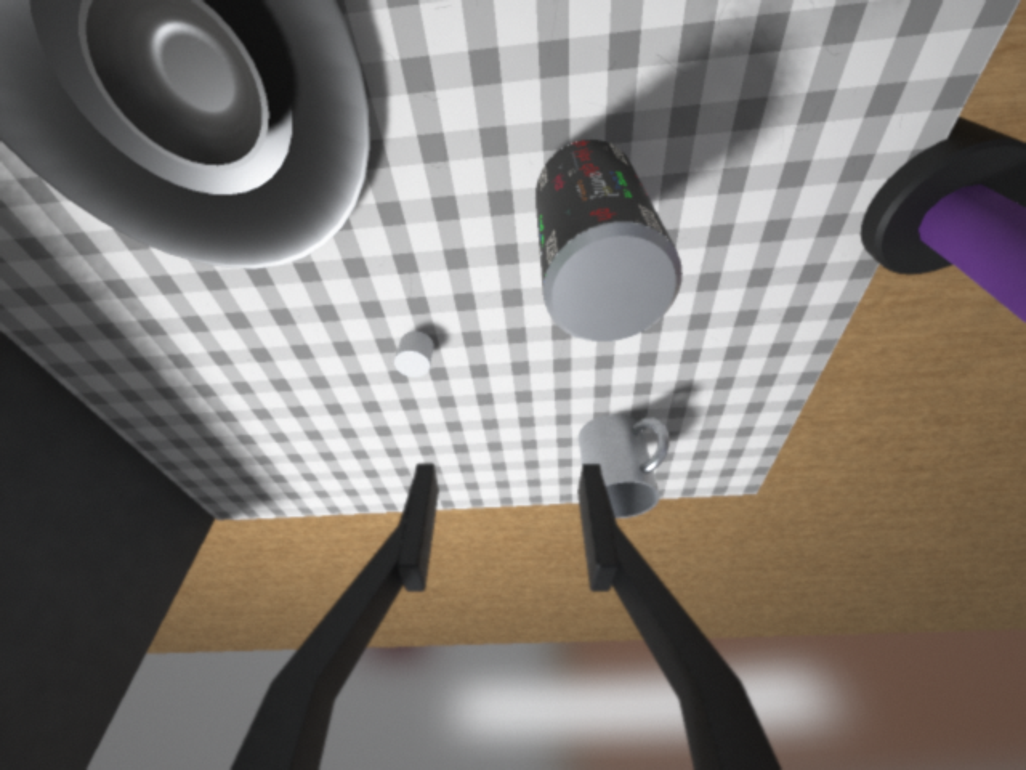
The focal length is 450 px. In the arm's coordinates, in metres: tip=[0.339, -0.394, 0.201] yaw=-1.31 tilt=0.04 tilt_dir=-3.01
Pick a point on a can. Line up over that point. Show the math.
Can: pixel (601, 246)
Where the gripper would land: (511, 188)
Offset right in the picture: about 0.040 m
Offset up in the picture: about 0.023 m, ignoring height (the point only appears below the landing spot because of the viewpoint)
Picture right, in the arm's axes = (cos(yaw), sin(yaw)) = (cos(-1.31), sin(-1.31)) = (0.258, -0.966)
Picture up, in the arm's axes = (-sin(yaw), cos(yaw)) = (0.966, 0.258)
Move = offset right * picture right + offset up * picture up = 0.040 * (0.258, -0.966) + 0.023 * (0.966, 0.258) = (0.033, -0.033) m
Goal = tip + move = (0.339, -0.394) + (0.033, -0.033) = (0.372, -0.427) m
Length of the move = sqrt(0.033^2 + (-0.033)^2) = 0.047 m
Lined up before the move (within 0.02 m)? 0.047 >= 0.02, so no
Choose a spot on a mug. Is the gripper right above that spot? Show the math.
Mug: pixel (626, 459)
Where the gripper would land: (511, 188)
Offset right in the picture: about 0.109 m
Offset up in the picture: about -0.225 m
Picture right, in the arm's axes = (cos(yaw), sin(yaw)) = (cos(-1.31), sin(-1.31)) = (0.258, -0.966)
Picture up, in the arm's axes = (-sin(yaw), cos(yaw)) = (0.966, 0.258)
Move = offset right * picture right + offset up * picture up = 0.109 * (0.258, -0.966) + (-0.225) * (0.966, 0.258) = (-0.189, -0.163) m
Goal = tip + move = (0.339, -0.394) + (-0.189, -0.163) = (0.150, -0.557) m
Length of the move = sqrt((-0.189)^2 + (-0.163)^2) = 0.250 m
Lined up (within 0.02 m)? 0.250 >= 0.02, so no
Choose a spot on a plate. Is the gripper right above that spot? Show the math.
Plate: pixel (172, 194)
Where the gripper would land: (511, 188)
Offset right in the picture: about -0.223 m
Offset up in the picture: about -0.003 m
Picture right, in the arm's axes = (cos(yaw), sin(yaw)) = (cos(-1.31), sin(-1.31)) = (0.258, -0.966)
Picture up, in the arm's axes = (-sin(yaw), cos(yaw)) = (0.966, 0.258)
Move = offset right * picture right + offset up * picture up = -0.223 * (0.258, -0.966) + (-0.003) * (0.966, 0.258) = (-0.060, 0.215) m
Goal = tip + move = (0.339, -0.394) + (-0.060, 0.215) = (0.279, -0.179) m
Length of the move = sqrt((-0.060)^2 + 0.215^2) = 0.223 m
Lined up (within 0.02 m)? 0.223 >= 0.02, so no
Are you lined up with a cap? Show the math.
Cap: pixel (414, 353)
Where the gripper would land: (511, 188)
Offset right in the picture: about -0.078 m
Offset up in the picture: about -0.122 m
Picture right, in the arm's axes = (cos(yaw), sin(yaw)) = (cos(-1.31), sin(-1.31)) = (0.258, -0.966)
Picture up, in the arm's axes = (-sin(yaw), cos(yaw)) = (0.966, 0.258)
Move = offset right * picture right + offset up * picture up = -0.078 * (0.258, -0.966) + (-0.122) * (0.966, 0.258) = (-0.138, 0.044) m
Goal = tip + move = (0.339, -0.394) + (-0.138, 0.044) = (0.201, -0.350) m
Length of the move = sqrt((-0.138)^2 + 0.044^2) = 0.145 m
Lined up (within 0.02 m)? 0.145 >= 0.02, so no
